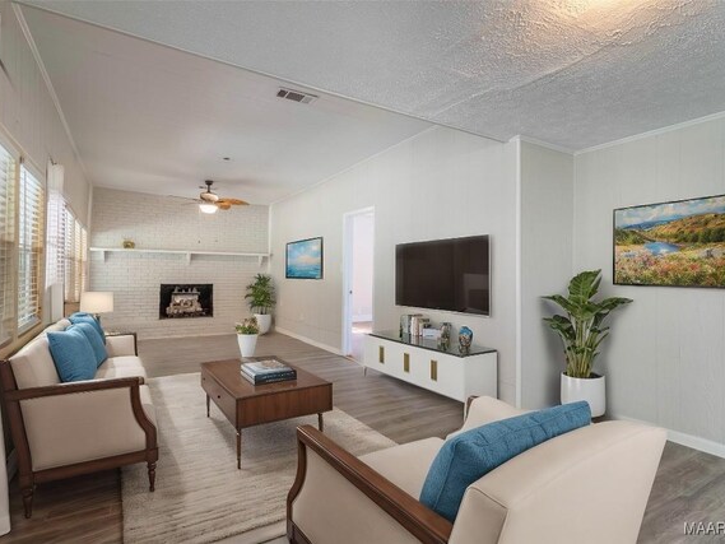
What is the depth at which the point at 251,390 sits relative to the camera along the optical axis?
2751mm

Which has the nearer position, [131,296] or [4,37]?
[4,37]

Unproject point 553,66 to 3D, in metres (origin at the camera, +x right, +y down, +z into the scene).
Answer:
(1.12, -1.20, 2.37)

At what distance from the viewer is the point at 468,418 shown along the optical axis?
1.91m

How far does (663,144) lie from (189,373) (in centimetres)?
531

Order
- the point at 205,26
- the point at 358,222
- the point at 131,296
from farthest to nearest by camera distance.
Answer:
the point at 358,222 > the point at 131,296 > the point at 205,26

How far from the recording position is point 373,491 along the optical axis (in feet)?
4.15

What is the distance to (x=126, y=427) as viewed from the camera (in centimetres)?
225

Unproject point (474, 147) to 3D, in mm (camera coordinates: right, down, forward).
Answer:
(1110, -1239, 4012)

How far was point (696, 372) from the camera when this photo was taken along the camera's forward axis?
308 centimetres

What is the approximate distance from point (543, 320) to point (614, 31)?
7.87ft

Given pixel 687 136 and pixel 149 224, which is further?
pixel 149 224

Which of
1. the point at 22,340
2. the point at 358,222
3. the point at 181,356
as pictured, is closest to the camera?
the point at 22,340

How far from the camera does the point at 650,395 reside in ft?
11.0

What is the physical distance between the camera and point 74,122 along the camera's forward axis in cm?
427

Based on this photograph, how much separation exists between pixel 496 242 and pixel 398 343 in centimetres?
146

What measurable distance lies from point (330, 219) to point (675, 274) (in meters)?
4.56

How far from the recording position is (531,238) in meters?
3.63

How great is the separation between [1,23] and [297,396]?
2.74 m

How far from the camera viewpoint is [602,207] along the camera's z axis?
12.1ft

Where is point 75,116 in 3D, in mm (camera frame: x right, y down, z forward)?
(-2939, -1591, 4091)

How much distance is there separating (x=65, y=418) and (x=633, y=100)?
13.0ft

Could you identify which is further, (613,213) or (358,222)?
(358,222)
